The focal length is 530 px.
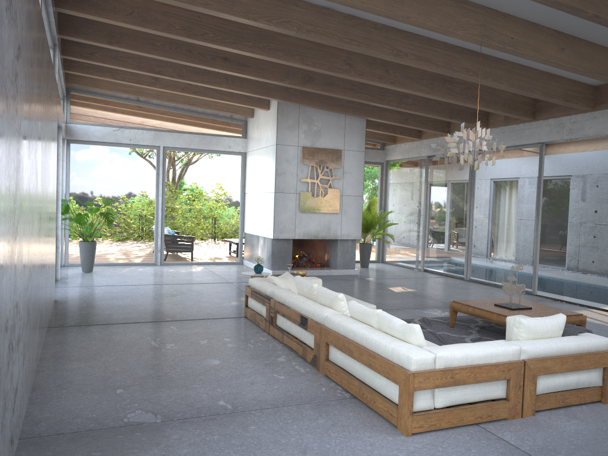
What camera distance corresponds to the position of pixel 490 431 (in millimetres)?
3560

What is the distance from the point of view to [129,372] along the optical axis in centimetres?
450

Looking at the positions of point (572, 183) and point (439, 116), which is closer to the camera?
point (439, 116)

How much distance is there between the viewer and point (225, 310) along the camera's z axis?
723 centimetres

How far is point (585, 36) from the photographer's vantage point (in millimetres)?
6431

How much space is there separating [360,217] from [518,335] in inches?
294

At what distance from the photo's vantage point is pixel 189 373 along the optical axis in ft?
14.8

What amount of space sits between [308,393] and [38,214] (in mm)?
2666

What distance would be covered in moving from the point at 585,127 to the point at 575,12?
4028 mm

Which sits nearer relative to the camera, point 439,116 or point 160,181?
point 439,116

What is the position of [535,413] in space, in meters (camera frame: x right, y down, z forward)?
(1.72, 1.38, 3.90)

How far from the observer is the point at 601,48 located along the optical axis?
664 cm

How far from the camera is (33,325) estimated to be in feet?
13.5

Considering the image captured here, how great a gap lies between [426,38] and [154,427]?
5845 mm

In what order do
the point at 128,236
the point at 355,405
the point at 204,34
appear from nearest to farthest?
1. the point at 355,405
2. the point at 204,34
3. the point at 128,236

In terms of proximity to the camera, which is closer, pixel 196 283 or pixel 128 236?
pixel 196 283

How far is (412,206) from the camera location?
12.9 metres

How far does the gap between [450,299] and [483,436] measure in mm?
5417

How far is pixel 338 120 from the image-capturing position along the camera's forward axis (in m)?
11.1

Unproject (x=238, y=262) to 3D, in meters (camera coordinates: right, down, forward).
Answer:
(-1.58, 0.82, 12.64)

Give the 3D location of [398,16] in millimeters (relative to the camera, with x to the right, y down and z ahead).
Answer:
(986, -2211, 5515)

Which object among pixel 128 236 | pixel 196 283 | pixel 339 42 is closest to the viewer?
pixel 339 42

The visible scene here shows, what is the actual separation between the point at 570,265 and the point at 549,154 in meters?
3.11
